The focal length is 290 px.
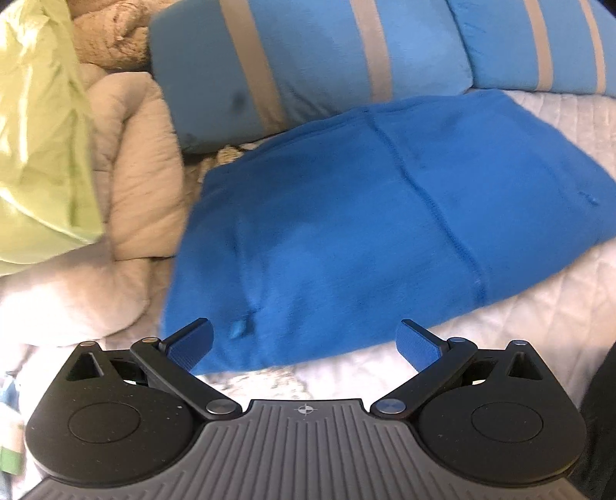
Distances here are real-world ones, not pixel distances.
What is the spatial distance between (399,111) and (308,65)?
0.501ft

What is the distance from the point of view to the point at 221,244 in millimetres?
252

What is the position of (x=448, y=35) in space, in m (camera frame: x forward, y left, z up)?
(0.307, -0.227, 0.348)

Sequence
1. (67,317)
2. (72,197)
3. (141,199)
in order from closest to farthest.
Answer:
(72,197)
(67,317)
(141,199)

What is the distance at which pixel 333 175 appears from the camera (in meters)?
0.279

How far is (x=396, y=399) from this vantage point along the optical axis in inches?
2.45

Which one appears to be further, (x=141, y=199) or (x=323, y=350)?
(x=141, y=199)

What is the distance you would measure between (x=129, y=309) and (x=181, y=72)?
0.346 meters

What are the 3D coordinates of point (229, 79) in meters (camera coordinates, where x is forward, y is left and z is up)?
(0.354, 0.113, 0.261)

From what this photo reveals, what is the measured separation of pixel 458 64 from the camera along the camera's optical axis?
33.2 centimetres

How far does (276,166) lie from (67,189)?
8.64 inches

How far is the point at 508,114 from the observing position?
0.261m

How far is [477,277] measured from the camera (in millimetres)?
172

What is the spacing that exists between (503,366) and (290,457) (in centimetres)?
6.8

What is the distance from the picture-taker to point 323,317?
187 millimetres

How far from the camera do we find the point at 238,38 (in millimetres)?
314

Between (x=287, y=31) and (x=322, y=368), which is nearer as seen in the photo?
(x=322, y=368)

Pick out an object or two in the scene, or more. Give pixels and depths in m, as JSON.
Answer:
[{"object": "folded blue garment", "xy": [385, 231], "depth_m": 0.212}]
